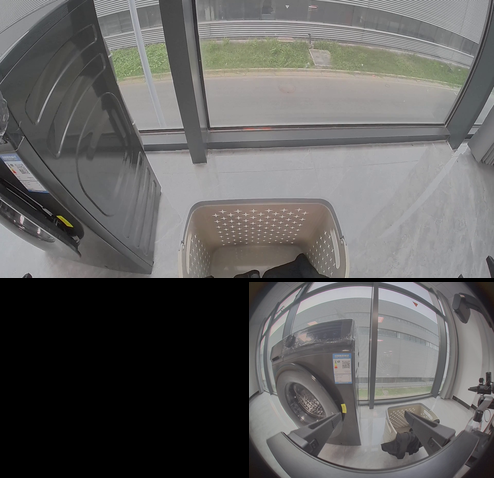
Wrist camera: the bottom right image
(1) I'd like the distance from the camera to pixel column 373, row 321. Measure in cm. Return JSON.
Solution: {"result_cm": 57.4}
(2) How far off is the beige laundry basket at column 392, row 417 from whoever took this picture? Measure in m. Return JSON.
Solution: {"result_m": 0.511}
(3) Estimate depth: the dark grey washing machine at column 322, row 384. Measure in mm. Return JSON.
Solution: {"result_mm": 201}
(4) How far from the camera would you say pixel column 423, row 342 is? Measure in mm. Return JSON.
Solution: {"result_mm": 855}
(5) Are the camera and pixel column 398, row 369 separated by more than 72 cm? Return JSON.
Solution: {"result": true}
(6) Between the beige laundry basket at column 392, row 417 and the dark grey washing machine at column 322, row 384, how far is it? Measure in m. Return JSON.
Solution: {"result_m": 0.558}
